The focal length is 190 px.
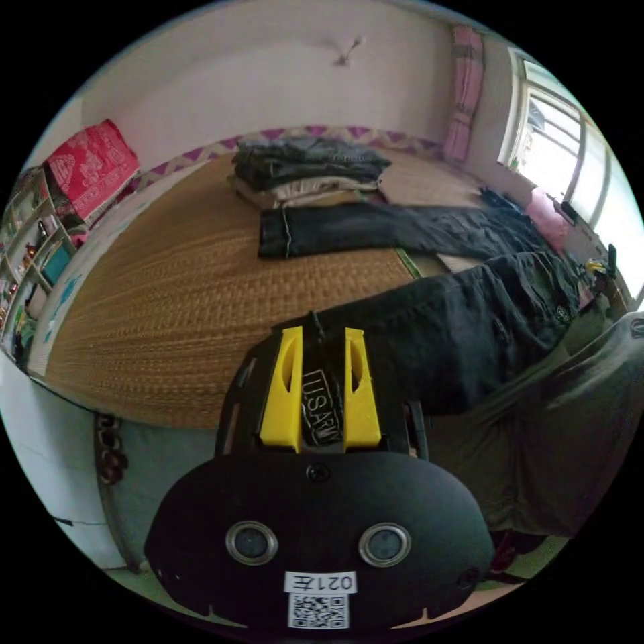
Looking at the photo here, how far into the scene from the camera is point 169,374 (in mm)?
173

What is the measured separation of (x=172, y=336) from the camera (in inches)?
7.85

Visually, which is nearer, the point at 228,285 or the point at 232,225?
the point at 228,285

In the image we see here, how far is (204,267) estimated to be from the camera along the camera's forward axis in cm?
27.1

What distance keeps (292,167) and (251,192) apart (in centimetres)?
11.5

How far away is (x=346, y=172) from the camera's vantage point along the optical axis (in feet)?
1.267

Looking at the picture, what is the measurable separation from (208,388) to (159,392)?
72 mm

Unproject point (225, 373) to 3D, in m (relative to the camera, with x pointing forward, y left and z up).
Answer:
(0.179, 0.103, -0.047)

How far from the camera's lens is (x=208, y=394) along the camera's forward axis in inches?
6.66

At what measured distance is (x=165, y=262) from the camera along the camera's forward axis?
0.287 meters

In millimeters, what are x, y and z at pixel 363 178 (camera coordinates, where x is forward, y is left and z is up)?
(425, -107, 414)

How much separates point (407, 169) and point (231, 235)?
3.252ft

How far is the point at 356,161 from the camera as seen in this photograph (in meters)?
0.371

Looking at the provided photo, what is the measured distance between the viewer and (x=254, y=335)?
20.4 cm

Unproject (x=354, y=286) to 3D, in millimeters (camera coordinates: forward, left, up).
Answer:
(245, -39, 55)

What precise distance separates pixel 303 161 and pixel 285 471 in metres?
0.498

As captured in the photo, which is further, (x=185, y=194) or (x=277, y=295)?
(x=185, y=194)

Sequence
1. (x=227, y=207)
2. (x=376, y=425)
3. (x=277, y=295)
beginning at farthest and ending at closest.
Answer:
(x=227, y=207) → (x=277, y=295) → (x=376, y=425)

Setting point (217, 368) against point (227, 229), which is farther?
point (227, 229)

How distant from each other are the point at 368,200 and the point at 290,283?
1.273 ft

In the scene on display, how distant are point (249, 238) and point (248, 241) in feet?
0.037

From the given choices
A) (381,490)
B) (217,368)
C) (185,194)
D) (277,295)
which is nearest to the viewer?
(381,490)

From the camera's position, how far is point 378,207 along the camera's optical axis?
0.374 metres
